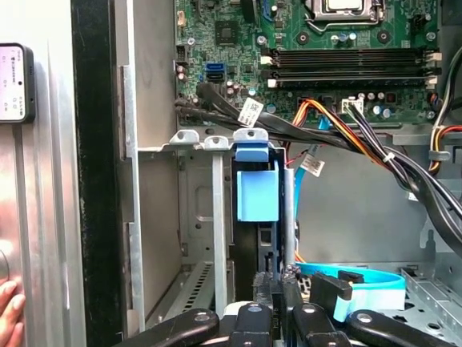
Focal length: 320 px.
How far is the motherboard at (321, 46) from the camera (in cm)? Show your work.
Actual span ≈ 24.2 cm
Opposite edges: (176, 46), (437, 46)
Span in pixels = 437 - 176 = 261 px
Depth = focal length × actual span / span in pixels = 320 × 24.2 / 261 = 29.7 cm
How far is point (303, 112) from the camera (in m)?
0.26
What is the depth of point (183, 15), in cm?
29.4
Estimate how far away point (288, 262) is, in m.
0.17
